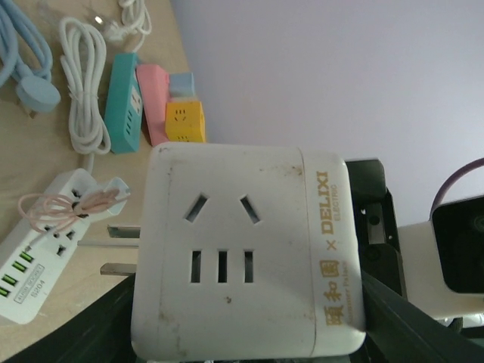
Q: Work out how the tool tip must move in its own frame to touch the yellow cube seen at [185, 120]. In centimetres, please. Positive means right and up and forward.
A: (-9.9, -4.5, 40.7)
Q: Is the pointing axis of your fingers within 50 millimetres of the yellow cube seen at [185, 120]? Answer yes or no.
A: no
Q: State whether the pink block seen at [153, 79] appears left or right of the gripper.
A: left
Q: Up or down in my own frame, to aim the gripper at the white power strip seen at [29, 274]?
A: down
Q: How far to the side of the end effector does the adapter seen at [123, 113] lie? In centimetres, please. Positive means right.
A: -16.7
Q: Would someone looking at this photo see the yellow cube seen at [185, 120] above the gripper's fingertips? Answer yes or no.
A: yes
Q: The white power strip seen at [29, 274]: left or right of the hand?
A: left
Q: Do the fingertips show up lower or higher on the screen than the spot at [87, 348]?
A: higher
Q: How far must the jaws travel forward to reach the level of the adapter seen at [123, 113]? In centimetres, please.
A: 32.9
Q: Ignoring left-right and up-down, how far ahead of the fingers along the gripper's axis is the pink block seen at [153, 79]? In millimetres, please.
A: 406
